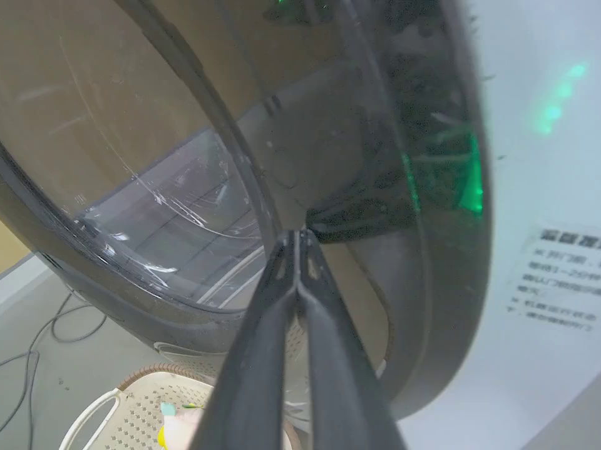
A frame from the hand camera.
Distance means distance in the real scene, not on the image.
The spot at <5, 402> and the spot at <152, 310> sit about 649 mm from each other.
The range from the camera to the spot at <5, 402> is 631 mm.
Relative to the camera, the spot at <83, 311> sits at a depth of 801 mm.
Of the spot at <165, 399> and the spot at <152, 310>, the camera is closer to the spot at <152, 310>.
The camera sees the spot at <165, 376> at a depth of 469 mm.
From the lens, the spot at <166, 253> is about 352 mm away.
